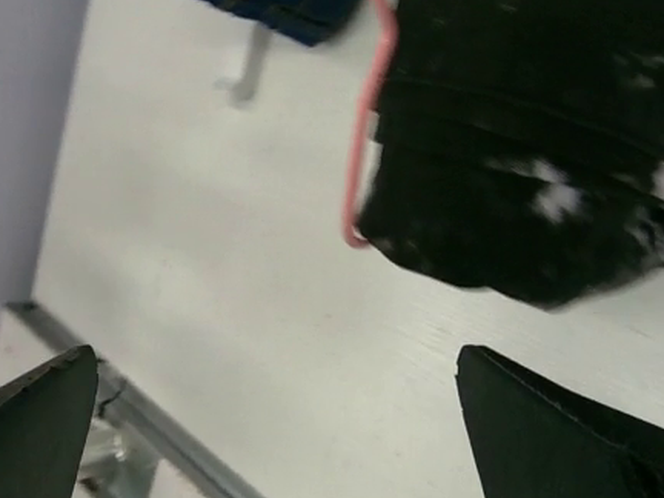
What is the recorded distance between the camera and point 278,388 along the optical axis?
1.767ft

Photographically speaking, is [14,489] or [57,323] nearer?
[14,489]

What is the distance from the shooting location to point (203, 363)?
59.7cm

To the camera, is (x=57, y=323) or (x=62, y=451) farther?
(x=57, y=323)

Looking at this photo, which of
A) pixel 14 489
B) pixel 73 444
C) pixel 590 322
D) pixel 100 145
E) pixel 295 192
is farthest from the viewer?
pixel 100 145

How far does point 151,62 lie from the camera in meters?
0.665

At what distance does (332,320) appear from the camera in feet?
1.661

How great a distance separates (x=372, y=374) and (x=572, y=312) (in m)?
0.159

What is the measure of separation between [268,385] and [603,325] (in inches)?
11.32

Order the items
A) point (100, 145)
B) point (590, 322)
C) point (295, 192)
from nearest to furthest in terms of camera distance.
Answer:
1. point (590, 322)
2. point (295, 192)
3. point (100, 145)

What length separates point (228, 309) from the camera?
0.580 meters

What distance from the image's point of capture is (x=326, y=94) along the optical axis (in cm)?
51.8

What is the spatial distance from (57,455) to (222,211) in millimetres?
480

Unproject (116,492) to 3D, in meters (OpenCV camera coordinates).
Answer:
(-0.247, 0.279, 0.663)

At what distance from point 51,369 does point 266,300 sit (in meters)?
0.432

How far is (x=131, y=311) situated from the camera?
0.671 metres

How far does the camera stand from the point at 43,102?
77.7cm

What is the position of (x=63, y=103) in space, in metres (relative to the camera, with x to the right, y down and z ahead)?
(-0.365, -0.198, 0.797)

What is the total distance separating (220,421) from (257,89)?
32.1 cm

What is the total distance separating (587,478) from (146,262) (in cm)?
61.9

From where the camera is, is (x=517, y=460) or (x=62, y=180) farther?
(x=62, y=180)

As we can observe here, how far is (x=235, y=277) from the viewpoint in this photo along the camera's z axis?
57.4 cm

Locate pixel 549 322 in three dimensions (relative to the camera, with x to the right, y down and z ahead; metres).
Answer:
(0.141, 0.048, 0.405)
